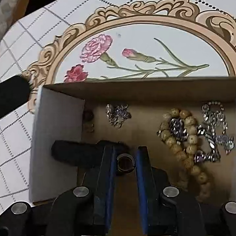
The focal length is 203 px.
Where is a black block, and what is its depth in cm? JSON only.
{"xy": [77, 152], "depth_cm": 17.2}
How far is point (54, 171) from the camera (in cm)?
19.2
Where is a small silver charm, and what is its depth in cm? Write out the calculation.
Location: (117, 115)
Opposite edges: (118, 127), (119, 104)
Size in the image = sqrt((119 - 118)^2 + (127 - 104)^2) = 23 px
Real size: about 2.5 cm
Distance = focal length * real size / size in the image = 203 * 2.5 / 23 = 22.1 cm
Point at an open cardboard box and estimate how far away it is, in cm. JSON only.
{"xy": [143, 88], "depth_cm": 15.8}
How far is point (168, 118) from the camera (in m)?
0.18
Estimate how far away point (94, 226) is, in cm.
6.3
